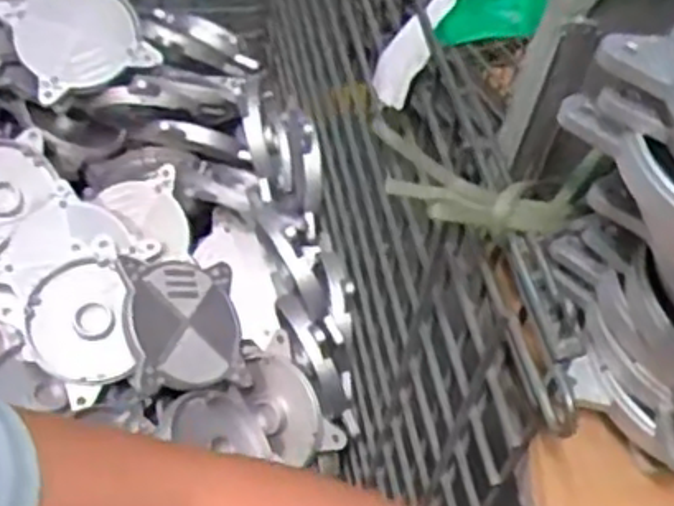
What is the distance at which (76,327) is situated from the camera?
37.45 inches

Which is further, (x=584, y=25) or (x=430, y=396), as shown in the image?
(x=430, y=396)

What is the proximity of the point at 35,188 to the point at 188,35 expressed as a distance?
26.5cm

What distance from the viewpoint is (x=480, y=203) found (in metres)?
0.526

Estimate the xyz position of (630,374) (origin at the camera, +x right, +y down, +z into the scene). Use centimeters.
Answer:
(16.4, 6.8, 52.1)

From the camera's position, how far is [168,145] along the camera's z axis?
43.78 inches

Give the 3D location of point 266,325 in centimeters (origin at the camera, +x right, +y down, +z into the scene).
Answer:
(-7.8, 8.0, 102.6)

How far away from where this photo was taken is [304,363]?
1.003 meters

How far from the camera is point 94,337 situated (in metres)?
0.950

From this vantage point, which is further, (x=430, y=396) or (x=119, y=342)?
(x=119, y=342)

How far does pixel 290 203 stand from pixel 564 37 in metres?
0.610

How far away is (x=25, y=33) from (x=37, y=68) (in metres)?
0.053

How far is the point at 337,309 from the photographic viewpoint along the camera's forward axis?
0.996 meters

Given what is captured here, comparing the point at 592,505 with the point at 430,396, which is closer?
the point at 592,505

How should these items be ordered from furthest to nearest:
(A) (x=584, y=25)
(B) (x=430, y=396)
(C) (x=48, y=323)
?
1. (C) (x=48, y=323)
2. (B) (x=430, y=396)
3. (A) (x=584, y=25)

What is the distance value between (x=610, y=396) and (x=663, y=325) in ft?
0.200

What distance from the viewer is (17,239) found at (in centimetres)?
103.1

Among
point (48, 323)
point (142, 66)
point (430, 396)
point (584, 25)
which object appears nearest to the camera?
point (584, 25)

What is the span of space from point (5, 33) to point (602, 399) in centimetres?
81.1

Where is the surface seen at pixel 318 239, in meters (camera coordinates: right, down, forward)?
(-0.021, -0.015, 1.051)

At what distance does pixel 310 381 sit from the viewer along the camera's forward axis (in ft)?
3.319

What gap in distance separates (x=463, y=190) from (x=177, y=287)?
1.694ft

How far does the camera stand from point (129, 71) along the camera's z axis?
106.9 centimetres
